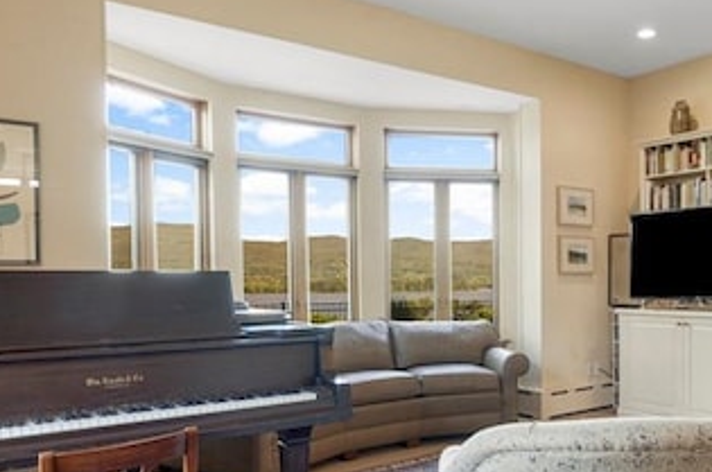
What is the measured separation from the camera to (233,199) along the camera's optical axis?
226 inches

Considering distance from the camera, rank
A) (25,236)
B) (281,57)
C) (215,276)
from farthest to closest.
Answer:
1. (281,57)
2. (25,236)
3. (215,276)

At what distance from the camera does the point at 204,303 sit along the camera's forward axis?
9.78 feet

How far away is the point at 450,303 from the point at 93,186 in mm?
3353

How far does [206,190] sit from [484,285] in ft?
8.37

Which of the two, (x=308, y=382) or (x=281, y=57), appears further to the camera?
(x=281, y=57)

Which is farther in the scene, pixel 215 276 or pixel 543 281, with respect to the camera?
pixel 543 281

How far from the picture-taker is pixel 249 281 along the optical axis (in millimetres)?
5830

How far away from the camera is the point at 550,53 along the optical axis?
223 inches

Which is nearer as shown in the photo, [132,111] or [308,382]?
[308,382]

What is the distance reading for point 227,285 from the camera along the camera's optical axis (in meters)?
3.07

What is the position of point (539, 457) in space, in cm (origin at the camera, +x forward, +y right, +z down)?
(154, 44, 53)

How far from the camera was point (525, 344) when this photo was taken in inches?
225

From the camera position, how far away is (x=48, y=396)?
2603mm

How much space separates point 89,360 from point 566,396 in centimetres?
416

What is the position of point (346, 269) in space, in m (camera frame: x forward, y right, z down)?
(6.24, -0.05, 0.32)

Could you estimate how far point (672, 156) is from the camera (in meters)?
5.39

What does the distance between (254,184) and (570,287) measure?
9.26 feet

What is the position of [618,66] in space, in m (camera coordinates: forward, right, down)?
(5.87, 2.35, -1.53)

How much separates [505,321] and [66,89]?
397 centimetres

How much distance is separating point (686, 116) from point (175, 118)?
404 cm

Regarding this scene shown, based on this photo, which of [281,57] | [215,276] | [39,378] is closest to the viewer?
[39,378]

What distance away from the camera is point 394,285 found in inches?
248
